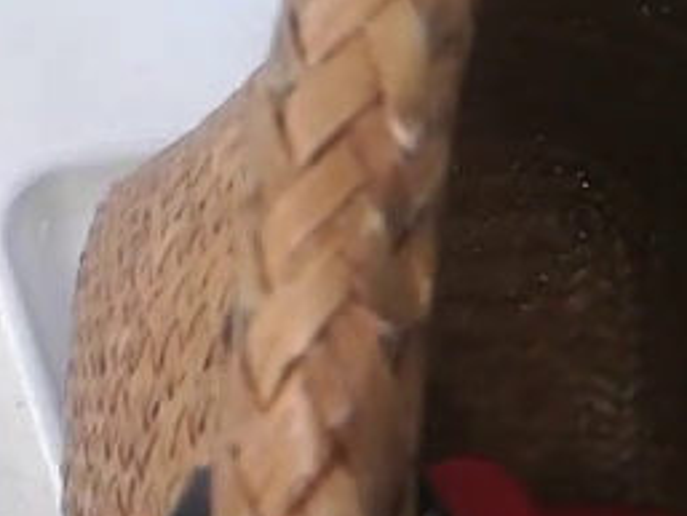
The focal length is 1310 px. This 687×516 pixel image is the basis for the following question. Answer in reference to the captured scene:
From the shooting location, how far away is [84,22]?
16.37 inches

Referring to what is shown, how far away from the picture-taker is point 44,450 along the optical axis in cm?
34.1

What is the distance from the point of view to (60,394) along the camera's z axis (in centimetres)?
34.7

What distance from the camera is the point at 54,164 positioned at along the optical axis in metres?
0.383

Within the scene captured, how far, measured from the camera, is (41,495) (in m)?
0.337

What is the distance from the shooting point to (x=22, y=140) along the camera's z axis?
384mm

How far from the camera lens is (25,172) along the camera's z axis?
377mm
